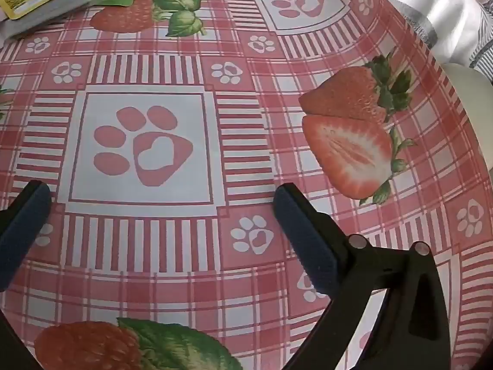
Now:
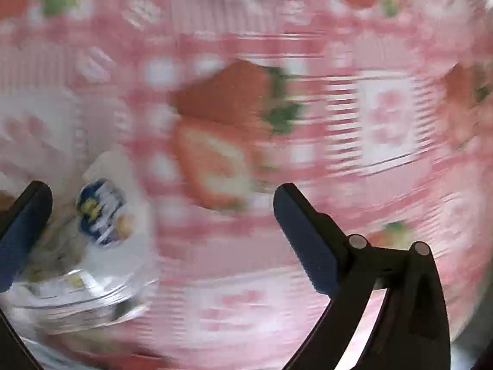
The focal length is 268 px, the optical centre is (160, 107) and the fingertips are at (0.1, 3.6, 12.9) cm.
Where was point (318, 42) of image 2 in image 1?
[43, 64]
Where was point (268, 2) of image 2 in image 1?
[15, 39]
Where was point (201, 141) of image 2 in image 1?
out of view
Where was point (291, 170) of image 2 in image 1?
out of view
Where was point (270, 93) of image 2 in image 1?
out of view
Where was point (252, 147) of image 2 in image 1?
out of view
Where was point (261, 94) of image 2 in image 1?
out of view
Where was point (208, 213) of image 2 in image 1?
out of view
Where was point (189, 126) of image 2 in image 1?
out of view
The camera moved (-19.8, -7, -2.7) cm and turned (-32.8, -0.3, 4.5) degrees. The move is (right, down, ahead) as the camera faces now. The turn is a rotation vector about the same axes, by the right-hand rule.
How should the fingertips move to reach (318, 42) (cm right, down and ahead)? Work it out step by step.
Match in image 1: (43, 64)
Lens distortion: too large to triangulate
Depth by eye ≈ 16.1 cm
Right of the camera ≈ 11.1 cm
Down from the camera ≈ -4.5 cm
From the fingertips = (right, down, depth) − fingertips = (11.1, -4.5, 16.1) − (0.1, 3.6, 12.9) = (11.0, -8.1, 3.2) cm
Would closing now pinch that exact spot? no
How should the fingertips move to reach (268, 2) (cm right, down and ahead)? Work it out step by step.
Match in image 1: (15, 39)
Lens distortion: too large to triangulate
Depth by eye ≈ 16.3 cm
Right of the camera ≈ 7.4 cm
Down from the camera ≈ -7.2 cm
From the fingertips = (right, down, depth) − fingertips = (7.4, -7.2, 16.3) − (0.1, 3.6, 12.9) = (7.3, -10.8, 3.4) cm
Would closing now pinch that exact spot? no
